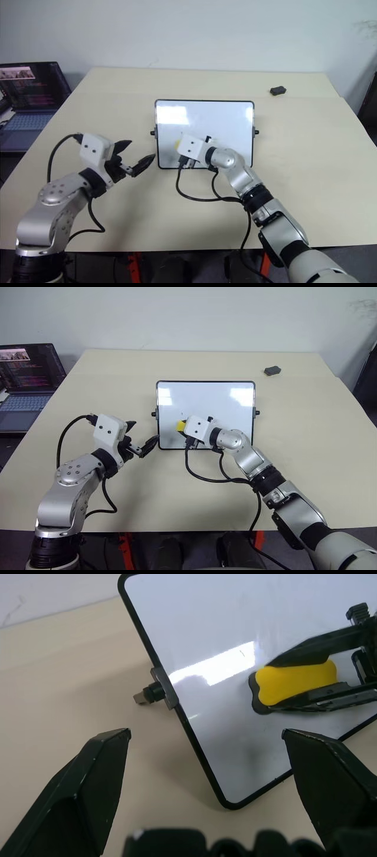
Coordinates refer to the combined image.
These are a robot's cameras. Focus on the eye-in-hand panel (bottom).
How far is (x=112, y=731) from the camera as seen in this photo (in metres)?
0.098

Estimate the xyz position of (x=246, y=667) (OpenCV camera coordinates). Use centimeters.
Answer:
(4.0, -3.4, 16.0)

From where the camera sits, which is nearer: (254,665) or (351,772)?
(351,772)

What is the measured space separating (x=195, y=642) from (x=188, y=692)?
0.114 ft

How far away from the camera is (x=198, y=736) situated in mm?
147

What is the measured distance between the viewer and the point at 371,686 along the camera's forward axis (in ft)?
0.495

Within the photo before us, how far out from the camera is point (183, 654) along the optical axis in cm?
15.2

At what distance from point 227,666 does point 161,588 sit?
0.222ft

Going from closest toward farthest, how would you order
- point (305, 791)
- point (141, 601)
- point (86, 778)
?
point (86, 778) → point (305, 791) → point (141, 601)

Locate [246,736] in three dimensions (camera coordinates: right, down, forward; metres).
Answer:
(0.039, 0.013, 0.154)

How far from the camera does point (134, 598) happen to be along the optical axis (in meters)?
0.148

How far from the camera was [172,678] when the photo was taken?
148 millimetres

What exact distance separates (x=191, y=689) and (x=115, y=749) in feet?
0.252

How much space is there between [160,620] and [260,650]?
72 millimetres

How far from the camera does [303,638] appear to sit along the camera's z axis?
0.173 meters

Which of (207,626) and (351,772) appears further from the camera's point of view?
(207,626)

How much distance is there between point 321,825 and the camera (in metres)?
0.074
